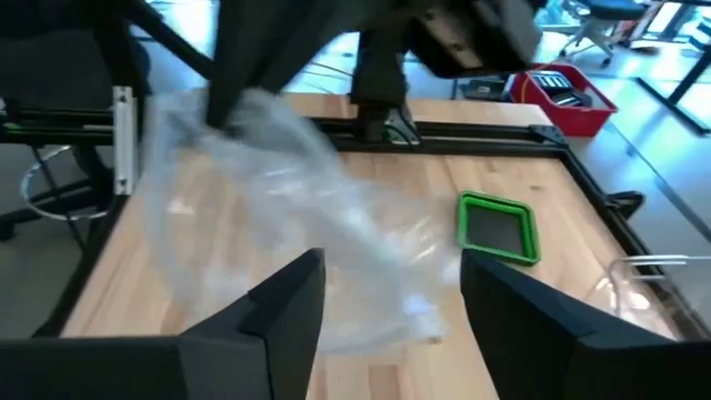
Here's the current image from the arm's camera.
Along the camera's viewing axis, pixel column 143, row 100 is 52.6 cm out.
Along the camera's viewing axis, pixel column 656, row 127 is 270.7 cm out.
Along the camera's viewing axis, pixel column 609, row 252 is 53.2 cm out.
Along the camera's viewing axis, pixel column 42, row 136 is 55.6 cm out.
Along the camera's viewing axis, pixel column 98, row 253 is 43.9 cm out.
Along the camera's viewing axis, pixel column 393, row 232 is 51.3 cm out.
